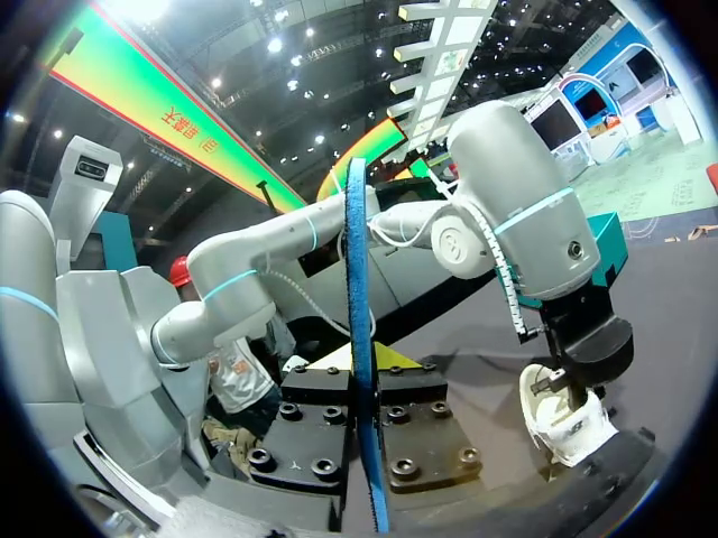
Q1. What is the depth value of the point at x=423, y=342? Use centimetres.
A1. 83.4 cm

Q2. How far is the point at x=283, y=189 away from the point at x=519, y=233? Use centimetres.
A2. 731.4 cm

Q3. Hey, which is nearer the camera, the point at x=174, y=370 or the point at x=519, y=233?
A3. the point at x=519, y=233

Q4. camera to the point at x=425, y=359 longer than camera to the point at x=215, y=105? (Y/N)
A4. N

